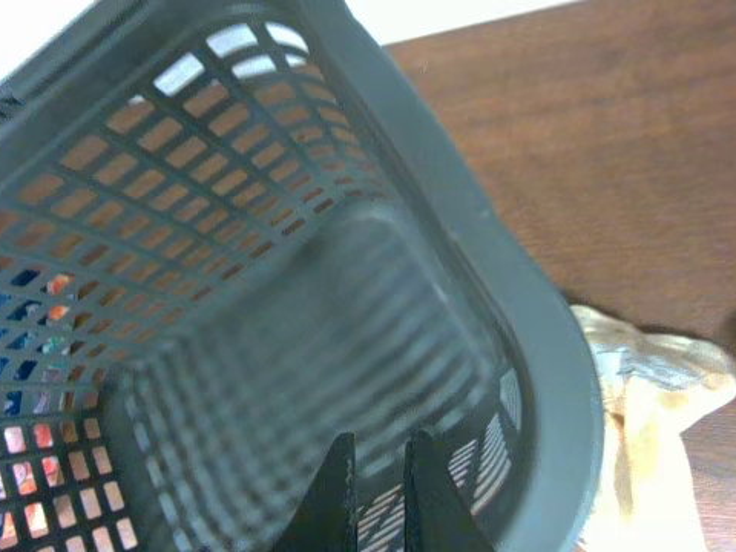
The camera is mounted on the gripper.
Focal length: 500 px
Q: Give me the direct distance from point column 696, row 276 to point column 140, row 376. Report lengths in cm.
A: 51.1
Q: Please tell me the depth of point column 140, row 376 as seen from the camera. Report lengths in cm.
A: 50.3
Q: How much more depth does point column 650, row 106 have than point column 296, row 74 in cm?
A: 10.8
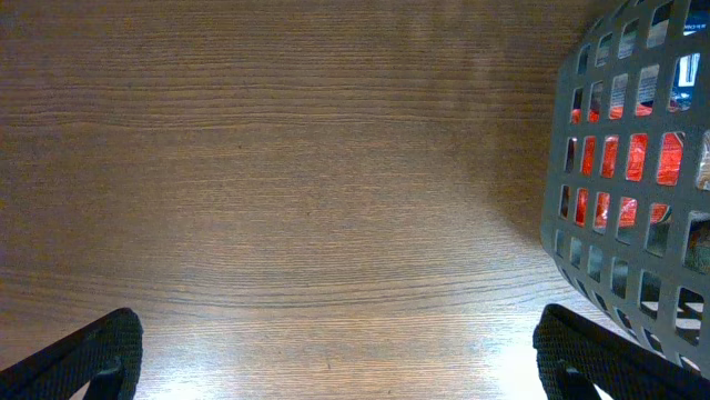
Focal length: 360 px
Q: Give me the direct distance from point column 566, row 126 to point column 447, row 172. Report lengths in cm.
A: 10.2
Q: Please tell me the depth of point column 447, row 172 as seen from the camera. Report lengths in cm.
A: 31.8
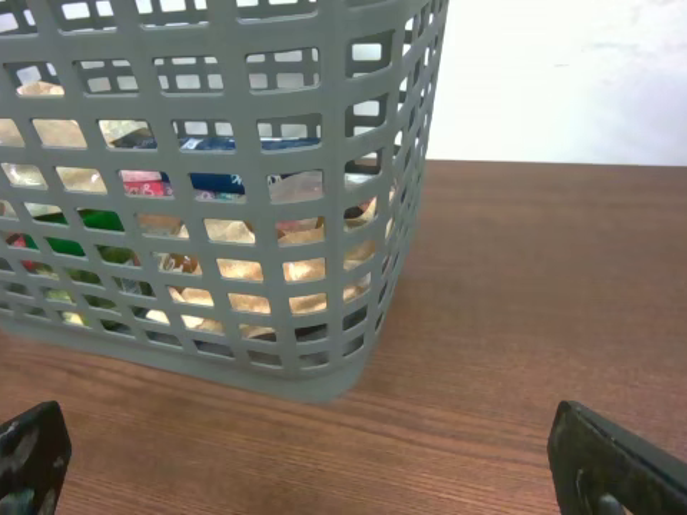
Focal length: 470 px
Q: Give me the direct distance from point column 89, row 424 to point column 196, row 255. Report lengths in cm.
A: 16.3
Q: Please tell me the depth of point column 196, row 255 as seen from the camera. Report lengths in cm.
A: 22.2
